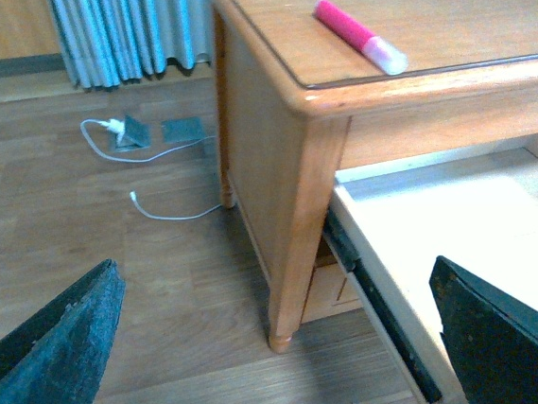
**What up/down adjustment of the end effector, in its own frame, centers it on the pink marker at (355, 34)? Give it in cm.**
up by 3.3 cm

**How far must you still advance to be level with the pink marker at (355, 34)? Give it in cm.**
approximately 25.5 cm

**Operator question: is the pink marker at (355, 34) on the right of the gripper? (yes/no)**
yes

